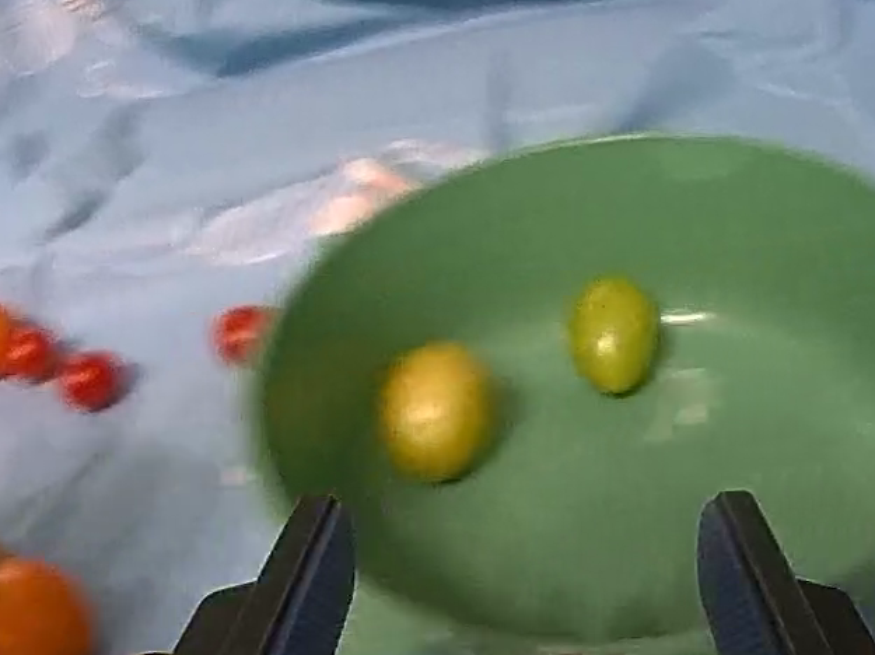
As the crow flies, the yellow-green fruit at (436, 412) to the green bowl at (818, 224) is 140 millimetres.
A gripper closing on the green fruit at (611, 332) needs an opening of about 33 millimetres.
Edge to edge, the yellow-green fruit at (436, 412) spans 39 millimetres.
